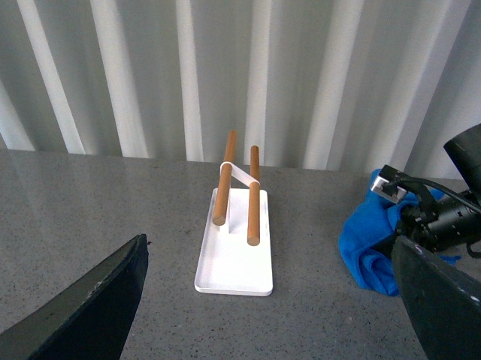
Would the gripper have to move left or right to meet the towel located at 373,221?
right

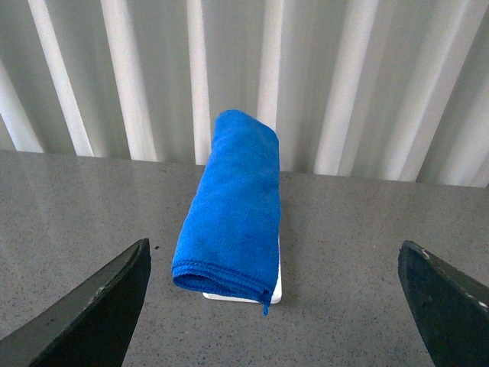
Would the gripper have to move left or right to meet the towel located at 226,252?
left

